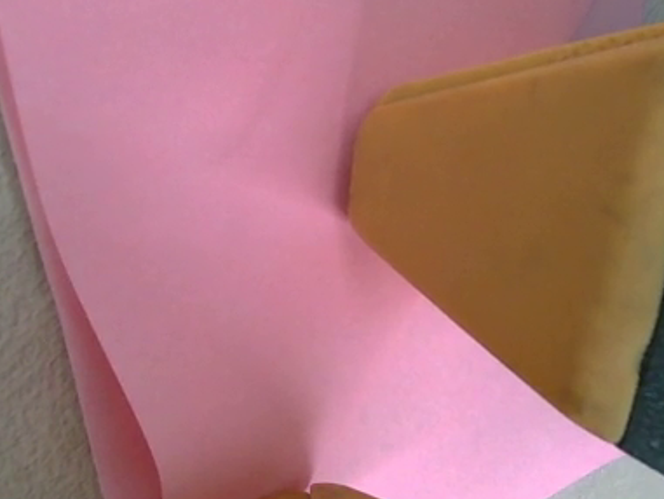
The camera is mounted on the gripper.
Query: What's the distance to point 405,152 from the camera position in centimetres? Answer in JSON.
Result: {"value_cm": 7.5}
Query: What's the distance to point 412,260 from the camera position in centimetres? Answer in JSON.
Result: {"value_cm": 7.5}
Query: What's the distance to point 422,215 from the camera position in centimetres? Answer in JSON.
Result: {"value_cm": 7.4}
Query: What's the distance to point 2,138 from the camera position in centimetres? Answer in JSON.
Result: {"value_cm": 6.0}
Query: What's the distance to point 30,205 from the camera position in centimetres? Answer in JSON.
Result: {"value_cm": 6.3}
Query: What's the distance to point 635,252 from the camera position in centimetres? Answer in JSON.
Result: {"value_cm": 5.7}
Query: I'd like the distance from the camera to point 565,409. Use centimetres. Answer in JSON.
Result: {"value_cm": 6.2}
